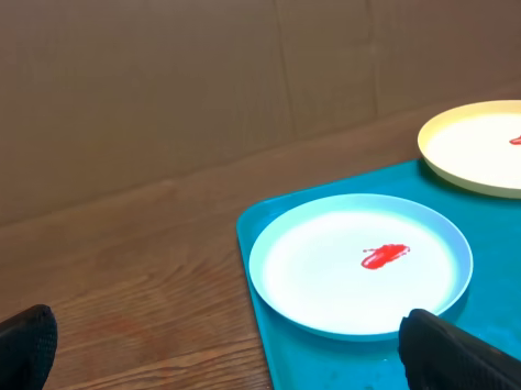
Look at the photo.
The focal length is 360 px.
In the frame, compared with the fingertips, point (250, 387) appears lower.
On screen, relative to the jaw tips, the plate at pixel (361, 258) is higher.
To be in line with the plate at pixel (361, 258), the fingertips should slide 12.3 cm to the right.
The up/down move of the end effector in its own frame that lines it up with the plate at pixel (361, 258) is 12.3 cm down.
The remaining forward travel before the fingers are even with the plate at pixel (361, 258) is 20.2 cm.
